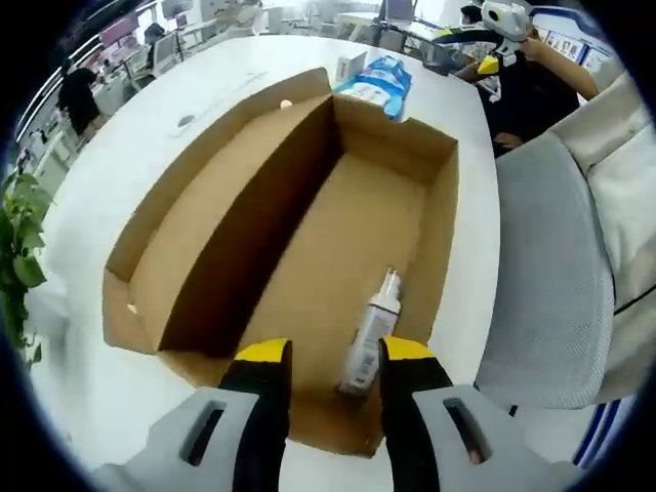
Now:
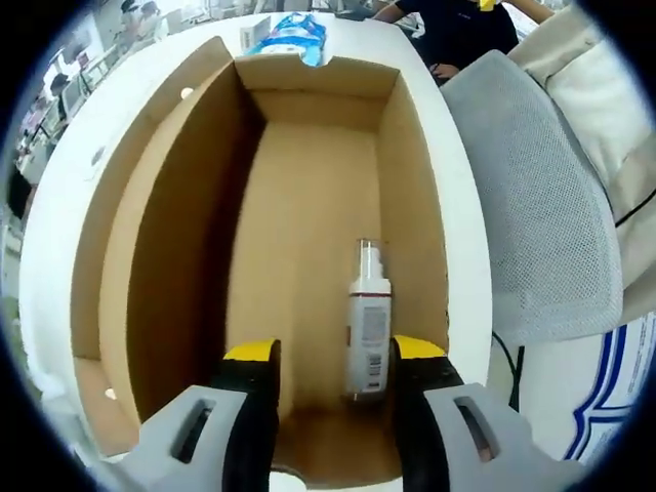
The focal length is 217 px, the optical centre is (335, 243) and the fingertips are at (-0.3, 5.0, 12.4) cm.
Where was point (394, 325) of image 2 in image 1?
[393, 335]
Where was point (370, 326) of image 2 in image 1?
[374, 332]
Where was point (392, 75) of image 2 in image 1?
[450, 144]
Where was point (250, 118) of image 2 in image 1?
[331, 140]
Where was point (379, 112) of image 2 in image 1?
[436, 170]
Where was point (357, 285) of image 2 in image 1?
[375, 298]
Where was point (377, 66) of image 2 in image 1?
[441, 134]
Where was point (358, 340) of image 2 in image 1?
[361, 341]
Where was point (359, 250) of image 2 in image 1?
[385, 273]
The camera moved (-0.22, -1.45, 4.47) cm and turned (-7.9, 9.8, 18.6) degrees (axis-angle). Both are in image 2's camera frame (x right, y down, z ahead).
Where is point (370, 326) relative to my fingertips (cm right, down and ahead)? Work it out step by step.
Same point in image 1: (374, 332)
Lens distortion: small
Without the rotation = (374, 332) rotated by (7.9, -9.8, -18.6) degrees = (356, 287)
Disparity in y = 287 − 326 = -39 px
Pixels from centre = 287 − 243 = 44 px
Depth = (focal length × move down − pixels from centre × move ahead) ÷ disparity = (217 × (-1.45) − 44 × 4.47) ÷ (-39) = (-314.65 − 196.68) ÷ (-39) = -511.33 ÷ (-39) = 13.1 cm
Right of the camera ≈ 2.2 cm
Down from the camera ≈ 5.3 cm
Offset = (right, down, depth) − fingertips = (2.2, 5.3, 13.1) − (-0.3, 5.0, 12.4) = (2.5, 0.3, 0.7) cm
Is that point where the fingertips would close? maybe
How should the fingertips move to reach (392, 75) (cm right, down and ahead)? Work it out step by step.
Same point in image 1: (450, 144)
Lens distortion: too large to triangulate
Depth ≈ 14.6 cm
Right of the camera ≈ 5.1 cm
Down from the camera ≈ -15.1 cm
Offset = (right, down, depth) − fingertips = (5.1, -15.1, 14.6) − (-0.3, 5.0, 12.4) = (5.4, -20.1, 2.2) cm
Is that point where the fingertips would close? no
